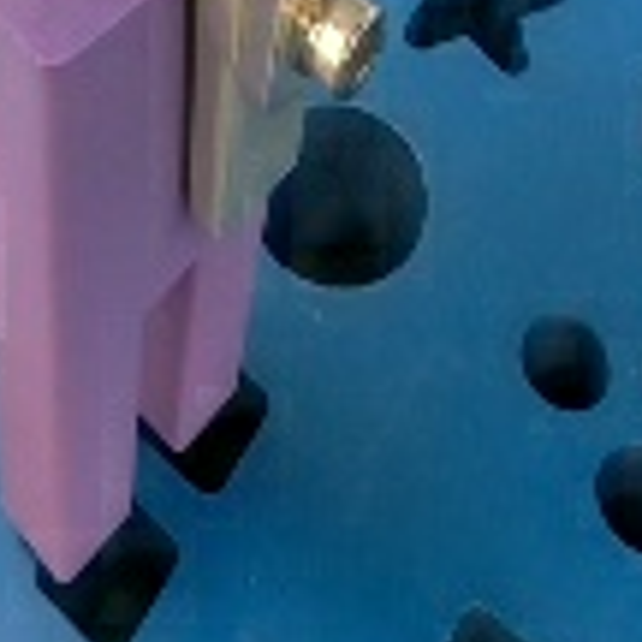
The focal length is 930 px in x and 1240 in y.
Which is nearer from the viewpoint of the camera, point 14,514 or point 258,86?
point 258,86

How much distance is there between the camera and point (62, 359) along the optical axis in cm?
14.3

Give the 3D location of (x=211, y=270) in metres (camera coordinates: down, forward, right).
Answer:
(-0.007, 0.167, -0.020)

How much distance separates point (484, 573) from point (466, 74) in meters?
0.102

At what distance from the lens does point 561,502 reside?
0.660 feet

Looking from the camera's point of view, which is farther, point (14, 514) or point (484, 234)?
point (484, 234)

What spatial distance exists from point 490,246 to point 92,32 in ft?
0.437

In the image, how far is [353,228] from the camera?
0.268m

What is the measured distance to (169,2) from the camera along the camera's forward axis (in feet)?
0.390

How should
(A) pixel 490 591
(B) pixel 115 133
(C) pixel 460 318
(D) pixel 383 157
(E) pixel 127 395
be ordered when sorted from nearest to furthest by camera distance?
(B) pixel 115 133 → (E) pixel 127 395 → (A) pixel 490 591 → (C) pixel 460 318 → (D) pixel 383 157

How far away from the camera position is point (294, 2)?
120mm

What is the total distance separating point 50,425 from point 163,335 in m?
0.031

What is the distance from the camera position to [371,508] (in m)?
0.197

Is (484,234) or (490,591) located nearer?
(490,591)

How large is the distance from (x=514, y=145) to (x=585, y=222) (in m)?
0.022

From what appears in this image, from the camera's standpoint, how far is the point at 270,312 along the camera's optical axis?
0.214m

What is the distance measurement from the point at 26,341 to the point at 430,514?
9.1cm

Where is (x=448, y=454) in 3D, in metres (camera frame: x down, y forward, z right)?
(0.021, 0.203, 0.026)

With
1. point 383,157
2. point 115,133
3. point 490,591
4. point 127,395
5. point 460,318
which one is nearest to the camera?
point 115,133

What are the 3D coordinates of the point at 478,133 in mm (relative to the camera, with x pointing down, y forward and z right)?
(-35, 241, 38)

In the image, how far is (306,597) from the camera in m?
0.187

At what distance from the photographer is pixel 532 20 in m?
0.259

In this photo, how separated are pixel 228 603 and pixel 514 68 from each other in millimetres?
138
